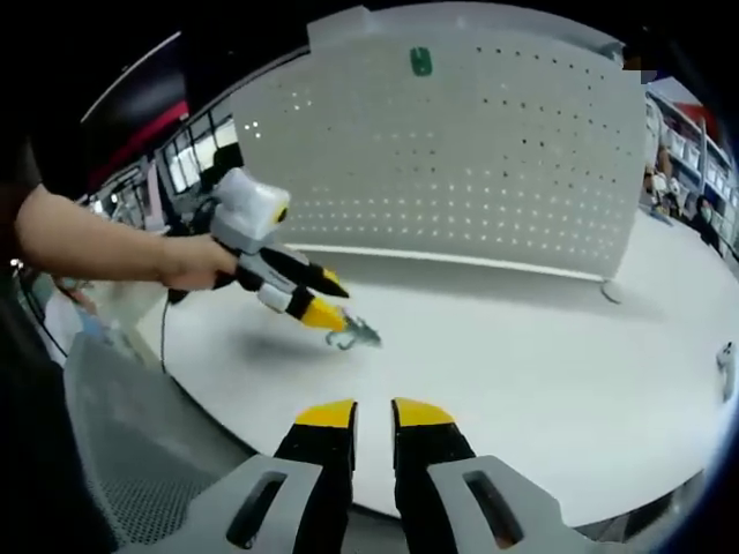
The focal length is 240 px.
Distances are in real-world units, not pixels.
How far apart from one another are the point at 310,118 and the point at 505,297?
40.3 cm

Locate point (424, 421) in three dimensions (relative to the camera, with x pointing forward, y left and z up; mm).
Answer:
(82, -19, -52)

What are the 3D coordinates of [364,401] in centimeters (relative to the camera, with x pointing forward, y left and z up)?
(22.5, 1.0, -11.5)

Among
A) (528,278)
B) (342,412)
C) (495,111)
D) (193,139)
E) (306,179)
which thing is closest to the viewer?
(342,412)

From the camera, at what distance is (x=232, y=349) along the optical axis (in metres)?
0.299

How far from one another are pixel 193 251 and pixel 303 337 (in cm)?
17.4

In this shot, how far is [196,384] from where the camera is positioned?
0.817 feet

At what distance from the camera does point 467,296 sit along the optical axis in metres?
0.324

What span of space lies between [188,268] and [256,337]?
5.78 inches

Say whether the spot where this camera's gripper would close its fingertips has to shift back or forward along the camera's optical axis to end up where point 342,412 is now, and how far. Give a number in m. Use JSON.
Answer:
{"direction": "back", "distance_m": 0.036}

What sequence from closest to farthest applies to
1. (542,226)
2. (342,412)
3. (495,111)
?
(342,412)
(495,111)
(542,226)

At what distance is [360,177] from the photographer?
1.174ft

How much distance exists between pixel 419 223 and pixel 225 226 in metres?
0.280

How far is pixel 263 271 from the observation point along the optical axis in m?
0.232

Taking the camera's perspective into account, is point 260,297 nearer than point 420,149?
Yes

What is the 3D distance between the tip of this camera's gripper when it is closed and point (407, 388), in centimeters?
11.5

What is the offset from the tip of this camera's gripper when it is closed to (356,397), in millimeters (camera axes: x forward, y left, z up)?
(101, 29, -58)

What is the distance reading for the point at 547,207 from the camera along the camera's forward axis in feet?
0.900

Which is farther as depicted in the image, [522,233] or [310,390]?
[522,233]

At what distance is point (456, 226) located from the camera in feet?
1.163

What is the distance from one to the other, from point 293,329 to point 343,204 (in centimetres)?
22.3

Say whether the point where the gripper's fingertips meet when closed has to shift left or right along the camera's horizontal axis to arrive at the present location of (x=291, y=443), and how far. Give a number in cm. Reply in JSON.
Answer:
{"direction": "left", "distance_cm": 3.8}

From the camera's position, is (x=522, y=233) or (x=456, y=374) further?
(x=522, y=233)

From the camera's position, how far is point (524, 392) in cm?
19.6

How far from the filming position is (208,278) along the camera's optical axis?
0.220 meters

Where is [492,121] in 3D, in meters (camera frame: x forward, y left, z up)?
(0.236, -0.153, 0.212)

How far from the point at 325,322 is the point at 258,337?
126mm
